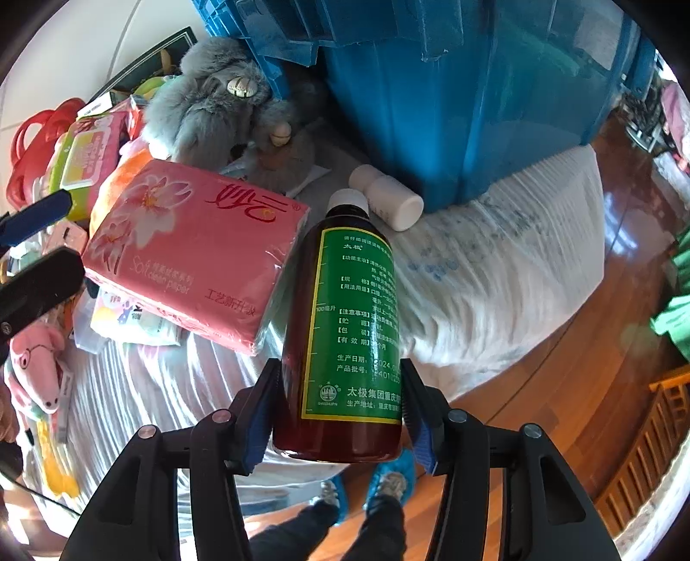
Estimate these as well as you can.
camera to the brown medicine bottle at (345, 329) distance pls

It's roughly 9.5 cm from the lens.

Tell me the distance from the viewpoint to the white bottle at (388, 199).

I'd say 15.4 cm.

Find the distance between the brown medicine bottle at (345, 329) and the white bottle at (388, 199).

Estimated: 9.6 cm.

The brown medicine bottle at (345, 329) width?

The brown medicine bottle at (345, 329): about 4.5 cm.

